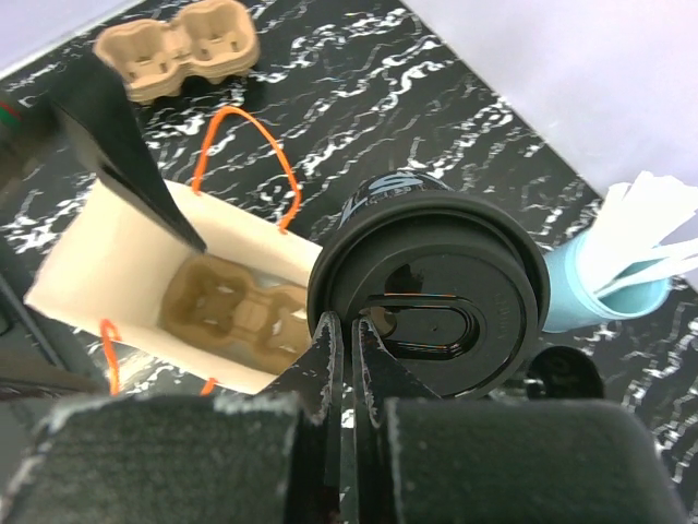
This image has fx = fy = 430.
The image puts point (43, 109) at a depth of 142 millimetres.
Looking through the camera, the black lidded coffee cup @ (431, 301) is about 141 millimetres away.
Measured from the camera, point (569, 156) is 652 millimetres away.
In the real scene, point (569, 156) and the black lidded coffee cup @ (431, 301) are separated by 623 millimetres, point to point.
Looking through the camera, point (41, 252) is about 569 millimetres away.
